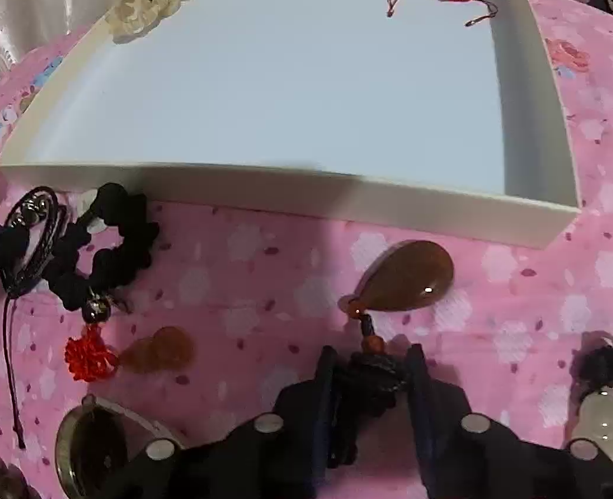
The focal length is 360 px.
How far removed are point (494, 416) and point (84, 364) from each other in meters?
0.162

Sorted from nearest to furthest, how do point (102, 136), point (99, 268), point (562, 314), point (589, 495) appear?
point (589, 495) < point (562, 314) < point (99, 268) < point (102, 136)

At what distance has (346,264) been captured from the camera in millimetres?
138

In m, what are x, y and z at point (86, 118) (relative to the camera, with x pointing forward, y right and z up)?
(0.216, -0.164, 0.093)

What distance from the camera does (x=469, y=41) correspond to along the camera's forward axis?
183 mm

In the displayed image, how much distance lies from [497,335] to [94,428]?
15.3cm

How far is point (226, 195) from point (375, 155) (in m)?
0.067

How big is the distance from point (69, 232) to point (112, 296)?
0.050m

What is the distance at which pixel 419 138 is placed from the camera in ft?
0.510

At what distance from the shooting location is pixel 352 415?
11.1 cm

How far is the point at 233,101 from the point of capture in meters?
0.187

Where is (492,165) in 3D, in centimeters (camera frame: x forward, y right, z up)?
(14.4, 8.2, 3.9)

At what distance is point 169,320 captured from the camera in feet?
0.465

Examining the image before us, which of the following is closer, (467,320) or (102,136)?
(467,320)

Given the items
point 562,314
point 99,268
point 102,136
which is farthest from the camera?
point 102,136

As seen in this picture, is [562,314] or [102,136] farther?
[102,136]

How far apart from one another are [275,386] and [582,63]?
25.4cm

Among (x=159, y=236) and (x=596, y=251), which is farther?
(x=159, y=236)

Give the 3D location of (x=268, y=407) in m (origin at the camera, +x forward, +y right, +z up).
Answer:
(0.120, -0.015, -0.056)

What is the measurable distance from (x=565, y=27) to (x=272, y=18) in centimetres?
21.5

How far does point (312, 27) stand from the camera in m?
0.207

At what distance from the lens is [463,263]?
0.425ft

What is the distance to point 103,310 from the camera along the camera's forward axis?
14.1 centimetres
